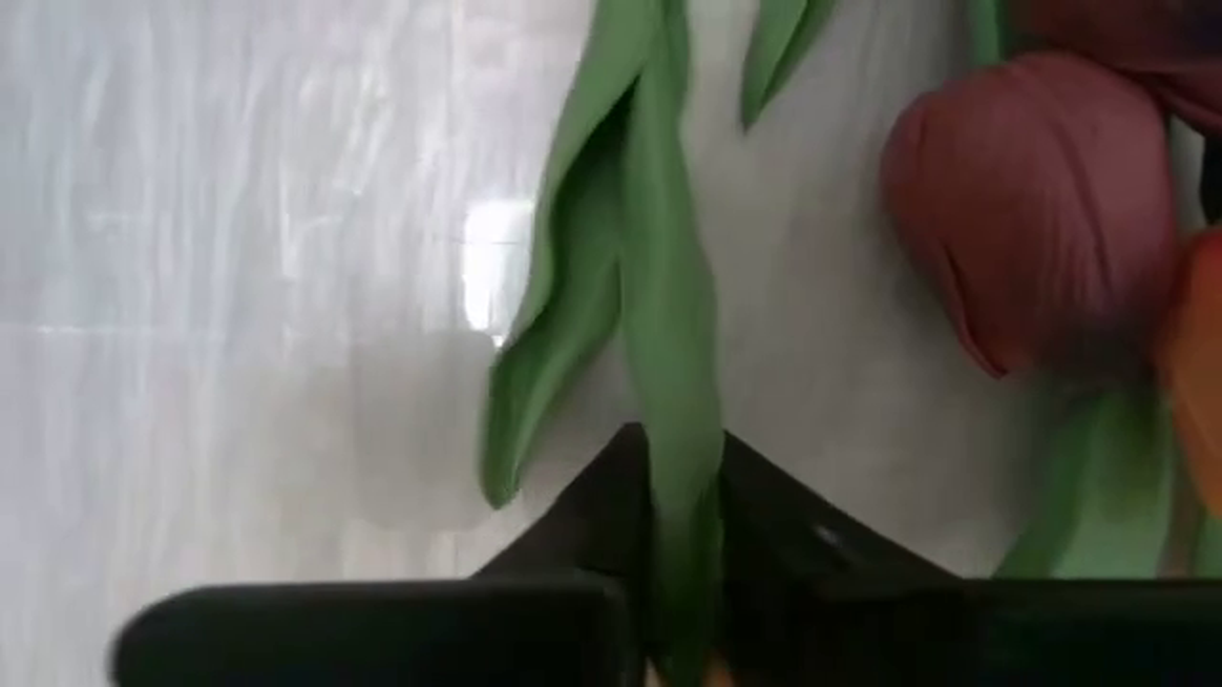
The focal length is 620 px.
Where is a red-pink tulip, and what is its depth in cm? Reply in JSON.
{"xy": [1028, 197], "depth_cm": 8.0}
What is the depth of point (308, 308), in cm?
10.9
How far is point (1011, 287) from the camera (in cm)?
8.5
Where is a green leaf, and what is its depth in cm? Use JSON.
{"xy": [770, 67], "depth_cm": 9.9}
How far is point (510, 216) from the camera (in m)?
0.106
